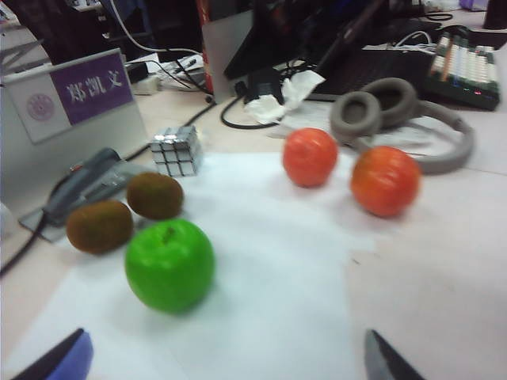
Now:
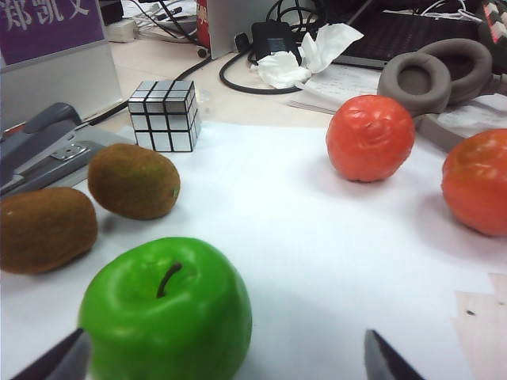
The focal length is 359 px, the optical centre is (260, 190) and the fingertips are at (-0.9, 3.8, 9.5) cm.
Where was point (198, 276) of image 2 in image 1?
[183, 235]
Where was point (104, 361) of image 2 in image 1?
[138, 276]
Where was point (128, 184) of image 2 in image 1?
[151, 198]
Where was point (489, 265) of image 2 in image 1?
[377, 234]
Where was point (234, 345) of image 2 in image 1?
[202, 269]
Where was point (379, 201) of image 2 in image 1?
[316, 199]
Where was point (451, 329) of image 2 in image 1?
[341, 271]
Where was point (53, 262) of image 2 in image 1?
[108, 244]
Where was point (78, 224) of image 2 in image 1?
[122, 221]
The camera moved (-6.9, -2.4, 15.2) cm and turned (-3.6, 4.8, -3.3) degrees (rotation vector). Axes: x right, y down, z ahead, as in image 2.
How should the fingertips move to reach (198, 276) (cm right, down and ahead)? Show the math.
Match in image 1: (183, 235)
Lens distortion: small
Corrected for the turn = (183, 235) rotated by (3.6, -4.8, 3.3) degrees = (150, 208)
Shift in y = 208 - 276 = -68 px
Pixels from centre = 208 - 190 = 18 px
Depth = (focal length · move down - pixels from centre · move ahead) / shift = (359 · (-2.4) - 18 · 15.2) / (-68) = (-861.6 - 273.6) / (-68) = -1135.2 / (-68) = 16.7 cm
Right of the camera = (x - centre x) · depth / focal length = (198 - 260) · 16.7 / 359 = -2.9 cm
Down from the camera = (y - centre y) · depth / focal length = (276 - 190) · 16.7 / 359 = 4.0 cm
Offset = (right, down, depth) - fingertips = (-2.9, 4.0, 16.7) - (-0.9, 3.8, 9.5) = (-2.0, 0.2, 7.2) cm
Between the fingers? no
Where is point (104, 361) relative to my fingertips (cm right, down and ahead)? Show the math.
Match in image 1: (138, 276)
Lens distortion: small
Corrected for the turn = (138, 276) rotated by (3.6, -4.8, 3.3) degrees = (101, 247)
Shift in y = 247 - 361 = -114 px
Pixels from centre = 247 - 190 = 57 px
Depth = (focal length · move down - pixels from centre · move ahead) / shift = (359 · (-2.4) - 57 · 15.2) / (-114) = (-861.6 - 866.4) / (-114) = -1728 / (-114) = 15.2 cm
Right of the camera = (x - centre x) · depth / focal length = (104 - 260) · 15.2 / 359 = -6.6 cm
Down from the camera = (y - centre y) · depth / focal length = (361 - 190) · 15.2 / 359 = 7.2 cm
Offset = (right, down, depth) - fingertips = (-6.6, 7.2, 15.2) - (-0.9, 3.8, 9.5) = (-5.7, 3.4, 5.7) cm
Between the fingers? no
